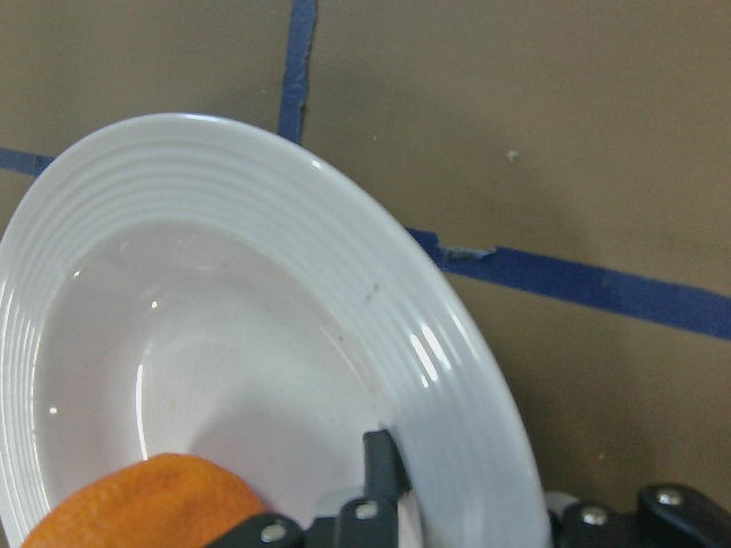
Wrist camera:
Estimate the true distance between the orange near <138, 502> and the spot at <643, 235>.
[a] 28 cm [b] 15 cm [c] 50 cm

b

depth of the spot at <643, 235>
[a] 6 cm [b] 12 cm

b

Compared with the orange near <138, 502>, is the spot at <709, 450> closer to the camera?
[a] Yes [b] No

a

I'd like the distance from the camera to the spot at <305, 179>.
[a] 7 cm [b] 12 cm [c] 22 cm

b

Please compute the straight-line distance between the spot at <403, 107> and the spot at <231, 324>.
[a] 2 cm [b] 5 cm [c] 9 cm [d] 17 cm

c

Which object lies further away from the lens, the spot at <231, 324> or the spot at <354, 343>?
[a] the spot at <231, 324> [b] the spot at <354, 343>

a

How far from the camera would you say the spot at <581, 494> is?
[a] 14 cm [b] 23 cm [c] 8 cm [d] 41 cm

a

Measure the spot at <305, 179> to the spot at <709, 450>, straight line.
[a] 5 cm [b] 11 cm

b

